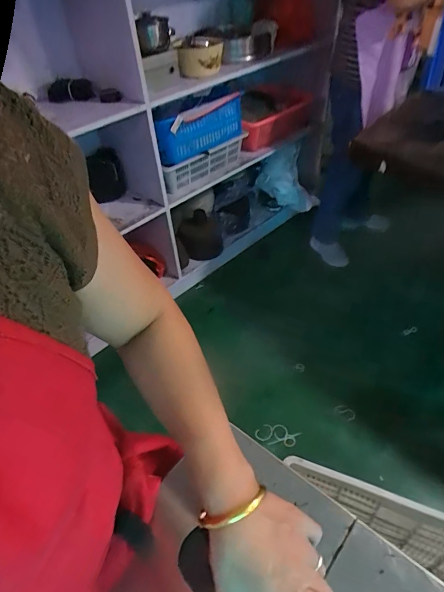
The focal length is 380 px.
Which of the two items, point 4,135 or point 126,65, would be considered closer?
point 4,135

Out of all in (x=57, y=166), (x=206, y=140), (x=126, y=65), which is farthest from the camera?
(x=206, y=140)

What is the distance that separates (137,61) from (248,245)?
3.909 ft

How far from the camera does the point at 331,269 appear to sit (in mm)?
2153

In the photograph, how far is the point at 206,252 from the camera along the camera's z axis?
2.038 metres

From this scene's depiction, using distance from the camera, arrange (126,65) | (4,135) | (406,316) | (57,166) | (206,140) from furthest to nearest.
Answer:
(406,316), (206,140), (126,65), (57,166), (4,135)

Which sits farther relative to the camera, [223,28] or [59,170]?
[223,28]

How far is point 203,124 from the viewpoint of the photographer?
162.6 centimetres

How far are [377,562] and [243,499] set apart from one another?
0.189 metres

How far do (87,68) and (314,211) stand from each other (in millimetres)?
1417

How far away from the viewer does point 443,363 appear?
1802mm

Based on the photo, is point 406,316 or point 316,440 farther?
point 406,316

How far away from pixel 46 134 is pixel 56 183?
3.0 cm

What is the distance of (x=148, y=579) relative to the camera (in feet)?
1.485

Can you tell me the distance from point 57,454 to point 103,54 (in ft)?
4.837

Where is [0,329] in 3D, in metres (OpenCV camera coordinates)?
(-0.111, 0.017, 0.192)

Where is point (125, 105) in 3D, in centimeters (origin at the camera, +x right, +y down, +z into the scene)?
(-34.4, -67.8, 136.0)

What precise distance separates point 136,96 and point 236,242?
38.31 inches

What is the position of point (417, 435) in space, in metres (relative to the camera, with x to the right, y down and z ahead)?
(0.728, 0.521, 1.428)

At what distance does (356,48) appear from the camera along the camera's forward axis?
63.72 inches

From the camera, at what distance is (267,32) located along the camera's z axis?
1564mm

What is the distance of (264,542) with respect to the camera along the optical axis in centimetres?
31.7

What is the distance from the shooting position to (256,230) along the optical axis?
2.268 meters
